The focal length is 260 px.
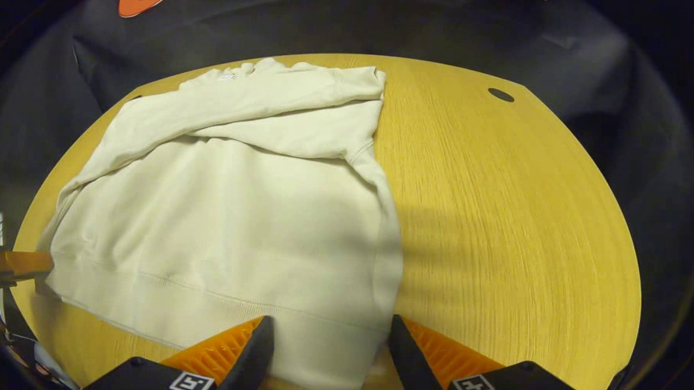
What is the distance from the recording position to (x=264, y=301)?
0.137 metres

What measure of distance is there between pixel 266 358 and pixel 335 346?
4.2 cm

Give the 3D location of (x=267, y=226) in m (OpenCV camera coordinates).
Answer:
(-0.059, 0.025, 0.175)

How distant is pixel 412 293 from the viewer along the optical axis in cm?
14.9

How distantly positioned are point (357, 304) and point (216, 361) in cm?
9.2

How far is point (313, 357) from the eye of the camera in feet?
0.376

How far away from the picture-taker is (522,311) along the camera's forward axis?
0.440 ft

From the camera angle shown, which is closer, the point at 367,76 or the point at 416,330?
the point at 416,330

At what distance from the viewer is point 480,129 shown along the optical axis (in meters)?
0.288

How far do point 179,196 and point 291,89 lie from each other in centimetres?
21.7

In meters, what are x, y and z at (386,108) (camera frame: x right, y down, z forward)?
(0.053, -0.131, 0.310)

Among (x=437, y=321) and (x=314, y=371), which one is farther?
(x=437, y=321)

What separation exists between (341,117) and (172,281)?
240 millimetres

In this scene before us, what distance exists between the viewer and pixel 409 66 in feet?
1.466

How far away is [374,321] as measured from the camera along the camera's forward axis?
0.437ft

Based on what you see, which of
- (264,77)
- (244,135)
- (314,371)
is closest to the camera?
(314,371)

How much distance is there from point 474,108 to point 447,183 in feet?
0.682

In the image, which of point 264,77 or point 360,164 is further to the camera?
point 264,77

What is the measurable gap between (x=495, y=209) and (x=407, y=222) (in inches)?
3.50

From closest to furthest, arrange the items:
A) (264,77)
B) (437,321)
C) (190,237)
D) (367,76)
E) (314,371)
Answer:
(314,371) → (437,321) → (190,237) → (367,76) → (264,77)

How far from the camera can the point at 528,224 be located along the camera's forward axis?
0.615ft

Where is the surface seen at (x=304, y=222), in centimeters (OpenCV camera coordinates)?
(-3.1, 2.2, 18.0)

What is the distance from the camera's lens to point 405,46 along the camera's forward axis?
18.31 inches
